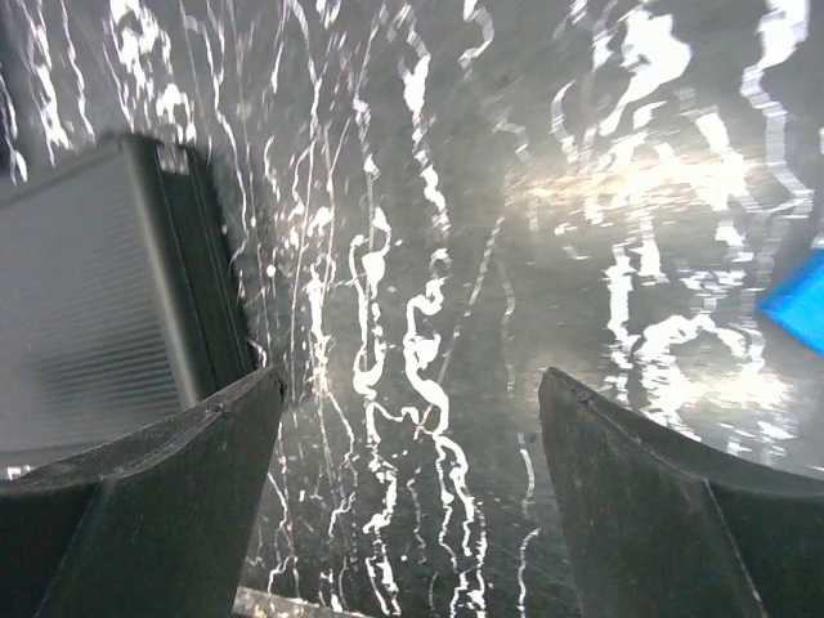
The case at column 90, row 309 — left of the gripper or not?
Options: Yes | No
Yes
